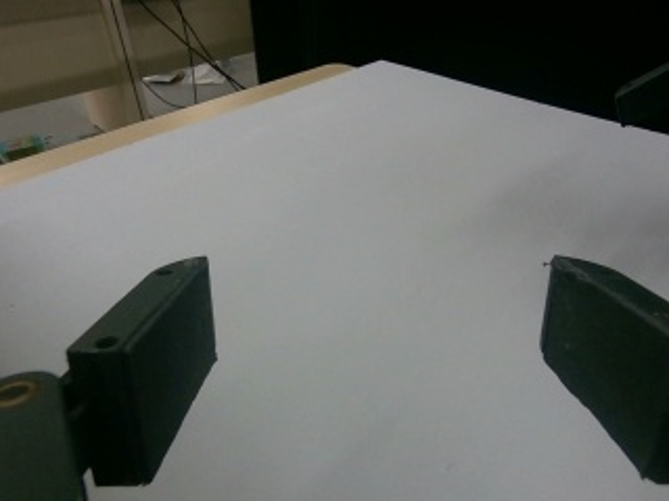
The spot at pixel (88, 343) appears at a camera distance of 68 millimeters.
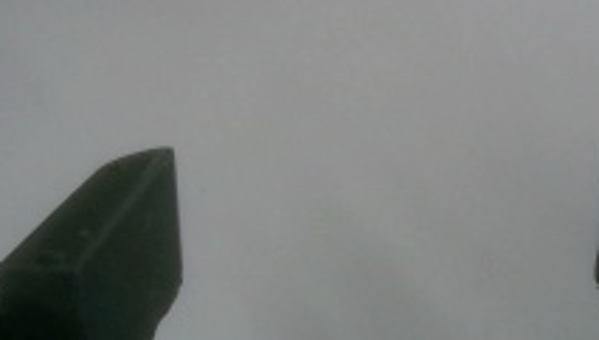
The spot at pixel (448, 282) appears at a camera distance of 189 millimeters.
